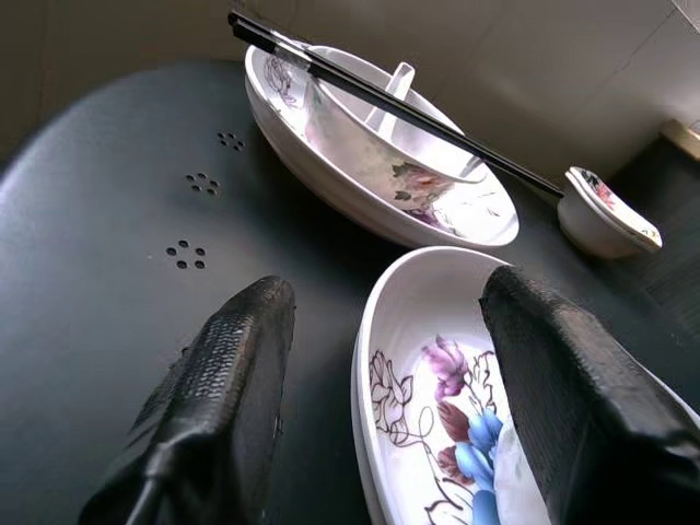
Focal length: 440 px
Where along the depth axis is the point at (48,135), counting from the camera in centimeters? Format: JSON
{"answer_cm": 19.0}

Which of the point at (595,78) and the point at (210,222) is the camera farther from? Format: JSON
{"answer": "point at (595,78)"}

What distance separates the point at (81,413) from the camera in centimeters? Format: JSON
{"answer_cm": 12.3}

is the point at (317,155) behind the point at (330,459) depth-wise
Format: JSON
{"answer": true}

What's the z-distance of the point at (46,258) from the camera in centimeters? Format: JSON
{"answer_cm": 15.3}

